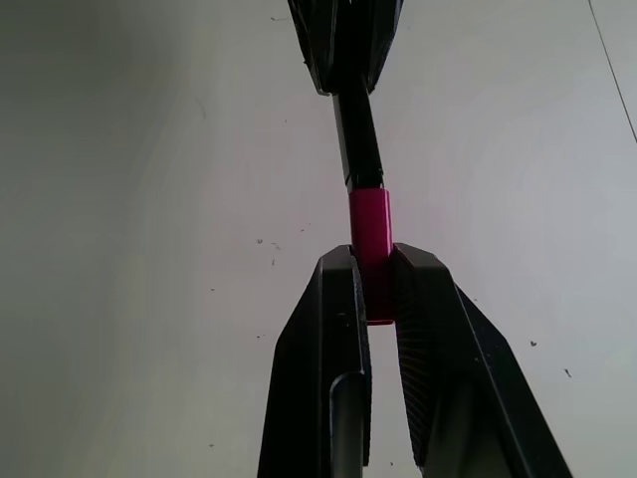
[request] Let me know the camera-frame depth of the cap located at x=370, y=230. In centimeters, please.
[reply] About 9.5 cm
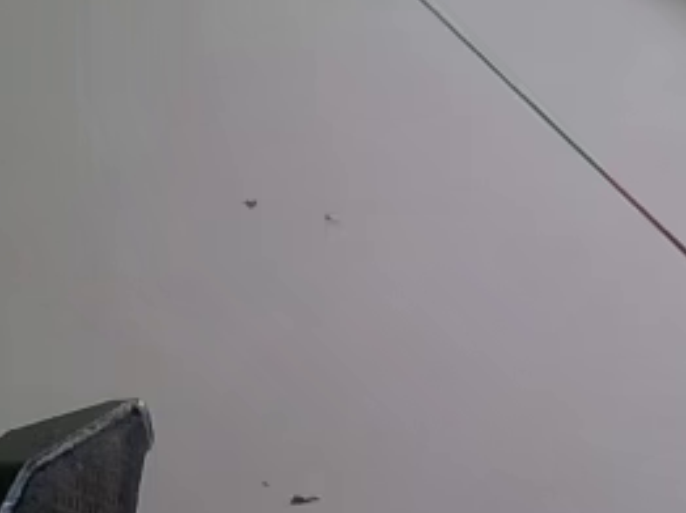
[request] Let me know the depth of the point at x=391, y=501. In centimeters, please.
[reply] About 22.2 cm
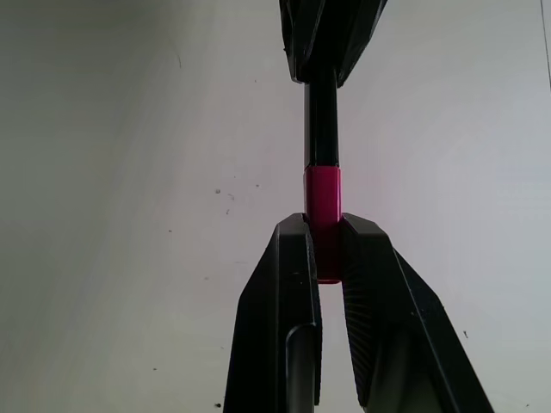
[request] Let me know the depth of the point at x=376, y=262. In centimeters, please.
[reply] About 7.0 cm
